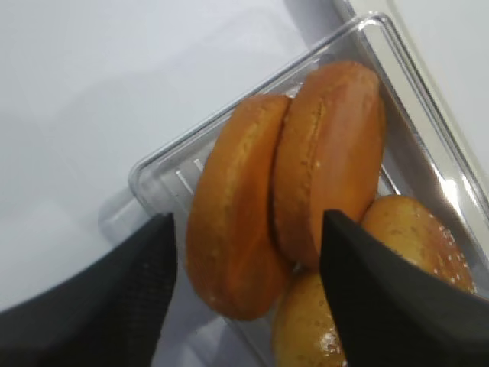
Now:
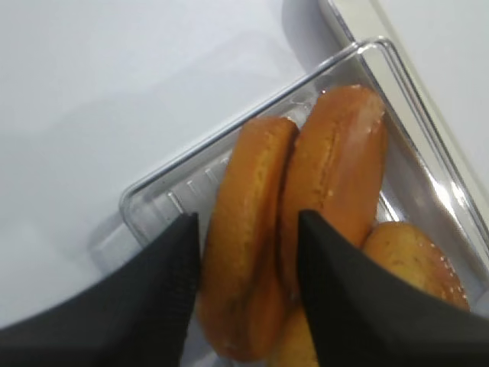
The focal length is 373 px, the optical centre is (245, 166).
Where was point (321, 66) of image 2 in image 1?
[321, 44]
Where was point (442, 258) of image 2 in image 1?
[440, 228]
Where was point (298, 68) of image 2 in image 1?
[299, 46]
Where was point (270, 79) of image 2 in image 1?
[271, 58]
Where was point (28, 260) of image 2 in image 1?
[44, 233]
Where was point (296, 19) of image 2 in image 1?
out of view
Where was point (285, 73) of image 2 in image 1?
[286, 51]
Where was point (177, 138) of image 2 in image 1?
[182, 116]
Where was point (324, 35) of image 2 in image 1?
[324, 13]
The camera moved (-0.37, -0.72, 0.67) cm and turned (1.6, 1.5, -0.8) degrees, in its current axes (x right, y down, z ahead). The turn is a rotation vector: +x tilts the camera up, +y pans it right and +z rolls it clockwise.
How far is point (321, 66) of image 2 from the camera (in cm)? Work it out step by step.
In image 1: (321, 44)
Lens distortion: small
Without the rotation = (321, 44) rotated by (-1.6, -1.5, 0.8) degrees = (312, 57)
Shift in x = 312 - 321 = -9 px, too small to triangulate
Depth ≈ 20.7 cm
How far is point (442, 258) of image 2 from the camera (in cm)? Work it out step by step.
In image 1: (440, 228)
Lens distortion: small
Without the rotation = (440, 228) rotated by (-1.6, -1.5, 0.8) degrees = (428, 240)
Shift in y = 240 - 258 = -18 px
Pixels from centre = 240 - 166 = 74 px
Depth = (focal length × move down - pixels from centre × move ahead) / shift = (373 × (-0.72) - 74 × 0.67) / (-18) = (-268.56 - 49.58) / (-18) = -318.14 / (-18) = 17.7 cm
